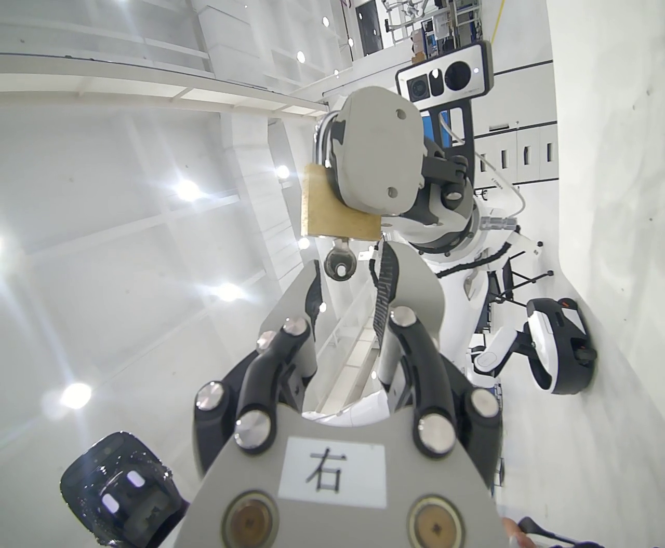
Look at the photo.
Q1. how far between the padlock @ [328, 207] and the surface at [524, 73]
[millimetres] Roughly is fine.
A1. From the padlock @ [328, 207] to the surface at [524, 73] it is 2207 mm.

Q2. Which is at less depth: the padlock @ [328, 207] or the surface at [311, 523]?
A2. Between the padlock @ [328, 207] and the surface at [311, 523], the one more in the foreground is the surface at [311, 523].

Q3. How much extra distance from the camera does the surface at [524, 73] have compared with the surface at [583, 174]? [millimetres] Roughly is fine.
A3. The range offset of the surface at [524, 73] beyond the surface at [583, 174] is 1207 mm.

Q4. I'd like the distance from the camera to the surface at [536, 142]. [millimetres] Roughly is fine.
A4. The z-distance from the camera to the surface at [536, 142] is 1568 mm.

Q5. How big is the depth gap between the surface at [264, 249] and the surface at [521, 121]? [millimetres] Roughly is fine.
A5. With the surface at [521, 121] set to zero depth, the surface at [264, 249] sits at 2398 mm.

